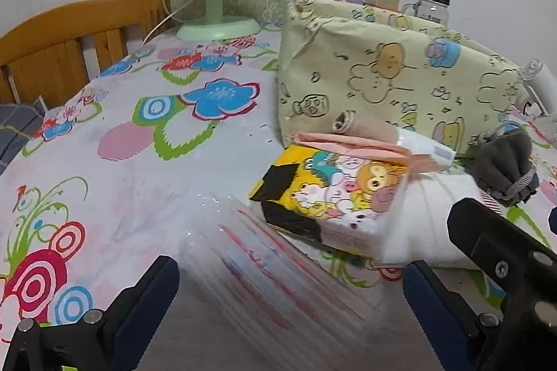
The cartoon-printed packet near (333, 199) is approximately 5.0 cm in width.
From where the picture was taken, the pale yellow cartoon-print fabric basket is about 16.0 cm away.
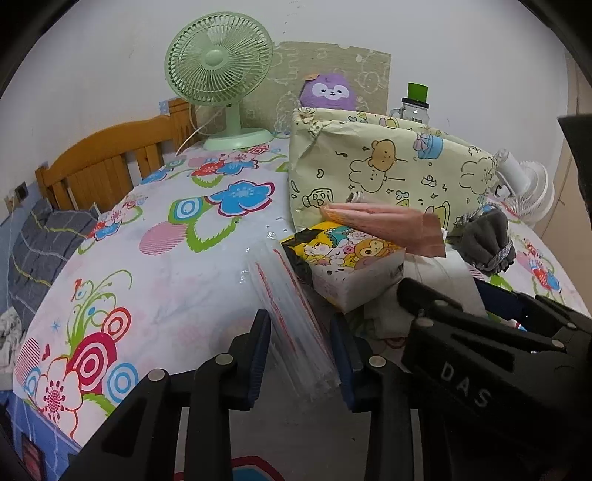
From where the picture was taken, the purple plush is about 44.3 cm away.
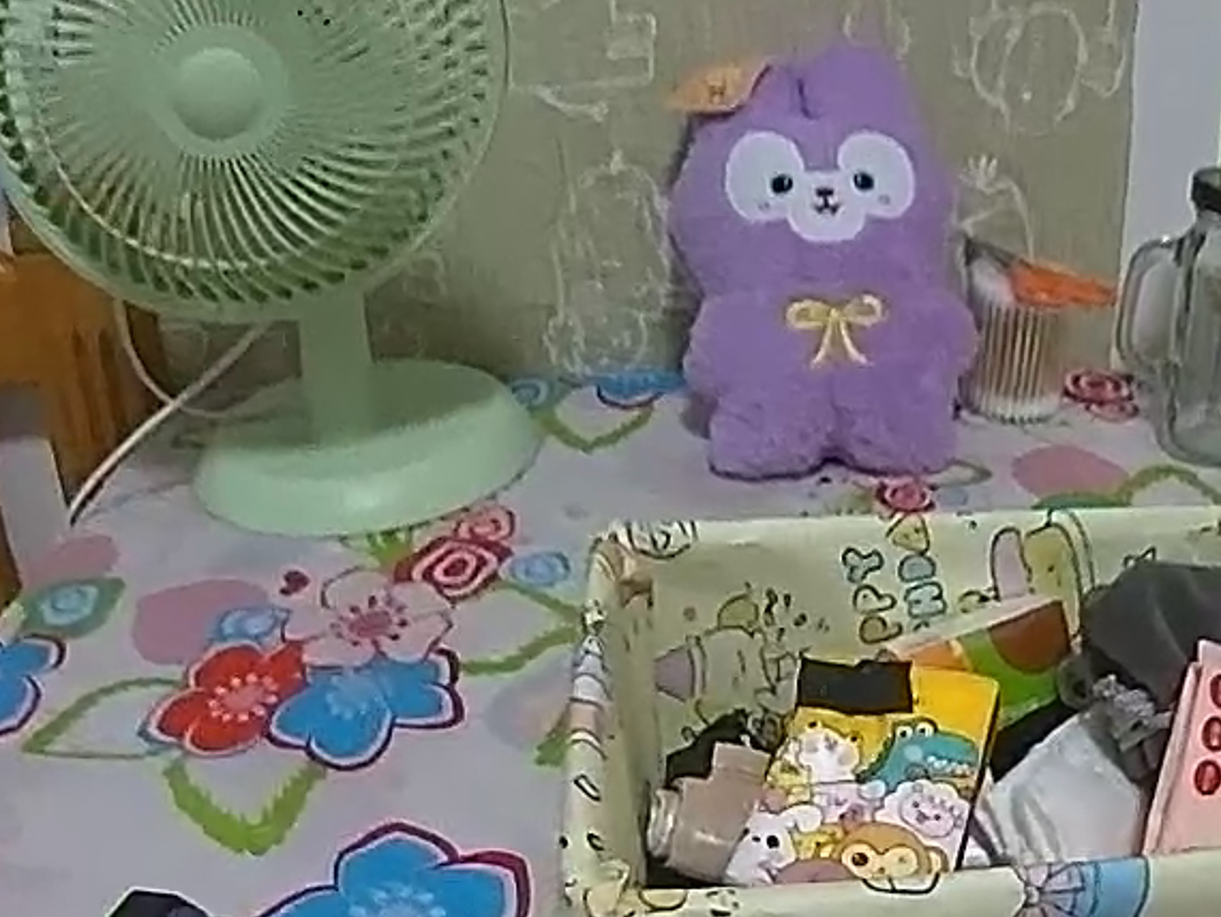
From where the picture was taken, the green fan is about 43.2 cm away.
